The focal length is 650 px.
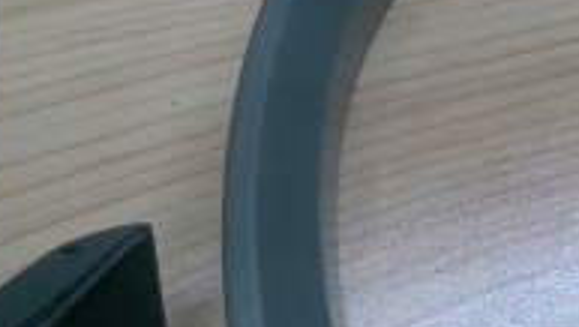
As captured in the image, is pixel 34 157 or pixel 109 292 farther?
pixel 34 157

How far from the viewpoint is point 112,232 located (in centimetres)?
8.5

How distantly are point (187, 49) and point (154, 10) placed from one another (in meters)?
0.013

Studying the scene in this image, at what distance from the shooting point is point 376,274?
0.101 metres

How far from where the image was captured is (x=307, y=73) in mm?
100

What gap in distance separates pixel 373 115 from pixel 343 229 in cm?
2.3

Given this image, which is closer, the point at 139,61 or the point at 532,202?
the point at 532,202

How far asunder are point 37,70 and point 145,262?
66 millimetres

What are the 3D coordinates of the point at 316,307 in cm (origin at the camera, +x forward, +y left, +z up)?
(8.1, -0.3, -1.8)

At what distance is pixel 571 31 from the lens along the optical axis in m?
0.119

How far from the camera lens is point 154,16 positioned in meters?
0.137

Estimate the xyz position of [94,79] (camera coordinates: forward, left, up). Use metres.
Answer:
(0.131, 0.035, 0.015)

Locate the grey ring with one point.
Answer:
[283, 235]

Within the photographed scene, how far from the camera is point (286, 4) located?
0.340 ft

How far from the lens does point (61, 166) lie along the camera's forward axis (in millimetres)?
122

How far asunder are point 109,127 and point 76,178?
0.011 meters

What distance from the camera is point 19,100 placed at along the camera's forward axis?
0.132 m

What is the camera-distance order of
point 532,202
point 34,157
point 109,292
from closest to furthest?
point 109,292 → point 532,202 → point 34,157
